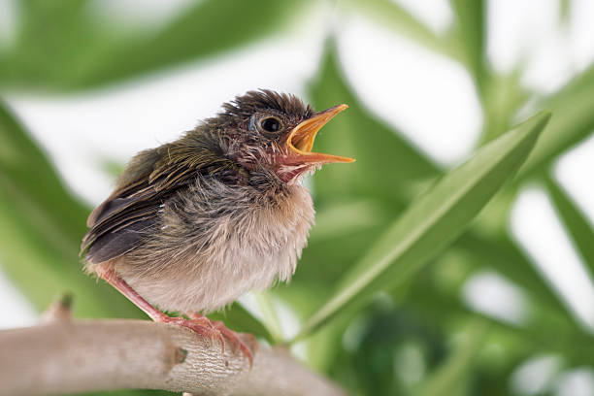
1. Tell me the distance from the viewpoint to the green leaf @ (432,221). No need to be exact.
17 cm
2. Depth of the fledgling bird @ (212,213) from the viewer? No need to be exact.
17 cm
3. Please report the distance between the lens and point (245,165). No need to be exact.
18 cm
